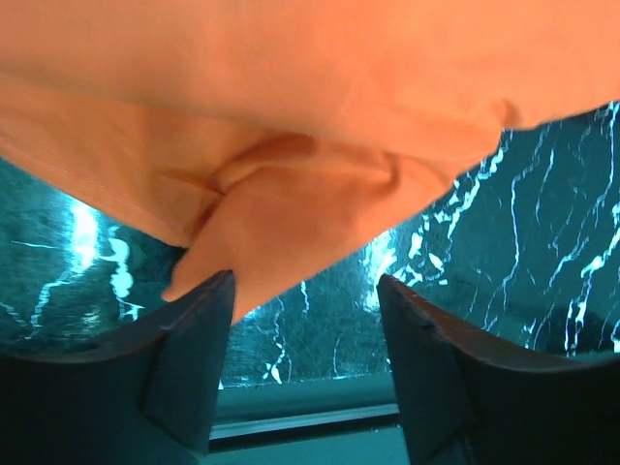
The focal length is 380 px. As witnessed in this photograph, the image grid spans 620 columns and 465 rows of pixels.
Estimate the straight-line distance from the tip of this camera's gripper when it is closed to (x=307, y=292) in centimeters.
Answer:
6.0

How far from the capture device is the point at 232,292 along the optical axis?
0.144 meters

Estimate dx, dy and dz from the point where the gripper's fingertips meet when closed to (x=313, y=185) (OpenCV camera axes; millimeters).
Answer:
(3, -39, 2)

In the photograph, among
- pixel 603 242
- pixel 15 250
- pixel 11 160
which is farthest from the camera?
pixel 603 242

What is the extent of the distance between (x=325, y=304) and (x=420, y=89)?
123 mm

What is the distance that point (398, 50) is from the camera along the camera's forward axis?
135mm

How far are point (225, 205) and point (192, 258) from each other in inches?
0.99

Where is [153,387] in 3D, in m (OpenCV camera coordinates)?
(-0.031, 0.030, 0.074)

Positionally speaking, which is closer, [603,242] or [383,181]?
[383,181]

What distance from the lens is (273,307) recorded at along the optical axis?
205mm

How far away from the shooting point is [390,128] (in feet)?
0.453

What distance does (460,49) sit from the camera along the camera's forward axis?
5.65 inches

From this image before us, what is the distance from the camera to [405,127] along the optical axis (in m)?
0.141

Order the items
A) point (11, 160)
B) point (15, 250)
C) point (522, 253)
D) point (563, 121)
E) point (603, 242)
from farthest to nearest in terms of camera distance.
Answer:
1. point (603, 242)
2. point (522, 253)
3. point (563, 121)
4. point (15, 250)
5. point (11, 160)

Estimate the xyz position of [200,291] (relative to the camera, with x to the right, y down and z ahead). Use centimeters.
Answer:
(-3.5, 1.7, 11.8)

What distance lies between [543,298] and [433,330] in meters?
0.229

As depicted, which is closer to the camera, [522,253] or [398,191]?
[398,191]

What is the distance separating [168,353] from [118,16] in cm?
9.6

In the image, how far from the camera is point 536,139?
227mm

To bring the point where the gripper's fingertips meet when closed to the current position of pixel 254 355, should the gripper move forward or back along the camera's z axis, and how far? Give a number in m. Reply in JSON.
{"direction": "forward", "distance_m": 0.060}

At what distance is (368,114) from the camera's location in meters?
0.134

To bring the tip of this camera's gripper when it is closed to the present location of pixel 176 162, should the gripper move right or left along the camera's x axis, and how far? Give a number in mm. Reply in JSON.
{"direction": "left", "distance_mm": 50}

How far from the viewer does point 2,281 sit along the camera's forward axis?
16.0cm

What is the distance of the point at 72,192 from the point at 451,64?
0.506 ft

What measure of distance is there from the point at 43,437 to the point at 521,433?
6.6cm

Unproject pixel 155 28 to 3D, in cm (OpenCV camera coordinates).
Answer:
(-4.6, -6.1, 11.0)

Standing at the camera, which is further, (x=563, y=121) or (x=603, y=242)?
(x=603, y=242)
